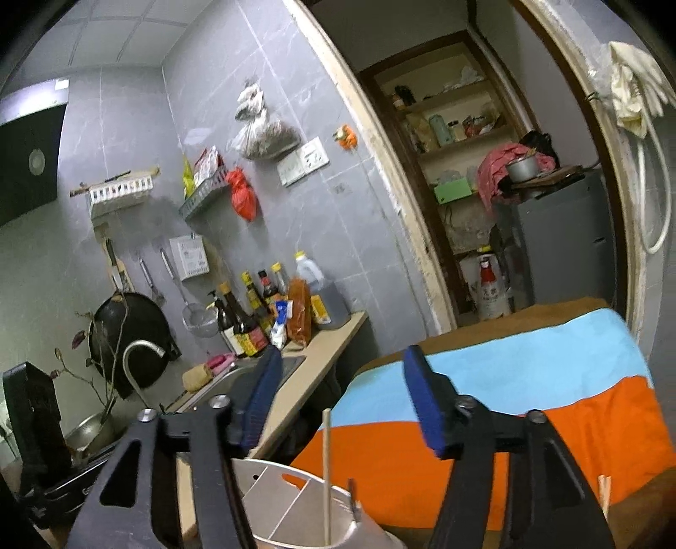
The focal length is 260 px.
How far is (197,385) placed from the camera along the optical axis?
721mm

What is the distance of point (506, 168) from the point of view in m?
1.042

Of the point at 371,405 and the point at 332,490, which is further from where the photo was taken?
the point at 371,405

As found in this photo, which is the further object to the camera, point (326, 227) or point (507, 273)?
point (507, 273)

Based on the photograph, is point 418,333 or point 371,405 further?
point 418,333

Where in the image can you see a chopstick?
(326, 473)

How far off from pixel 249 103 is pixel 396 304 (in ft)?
2.548

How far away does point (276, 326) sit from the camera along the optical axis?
82.4cm

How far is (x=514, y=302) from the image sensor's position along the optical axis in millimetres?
1372

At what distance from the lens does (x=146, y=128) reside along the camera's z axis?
29.81 inches

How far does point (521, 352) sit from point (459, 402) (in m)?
0.345

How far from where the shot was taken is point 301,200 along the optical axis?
2.542 feet

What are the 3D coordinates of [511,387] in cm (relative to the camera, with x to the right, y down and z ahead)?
(23.6, 14.2, 28.0)

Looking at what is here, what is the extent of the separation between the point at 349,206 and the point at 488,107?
5.389 feet

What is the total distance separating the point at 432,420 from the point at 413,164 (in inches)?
75.49

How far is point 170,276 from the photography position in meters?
0.815

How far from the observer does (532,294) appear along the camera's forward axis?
3.024 ft

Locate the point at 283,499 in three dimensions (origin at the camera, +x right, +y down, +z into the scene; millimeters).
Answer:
(-58, 222, 196)
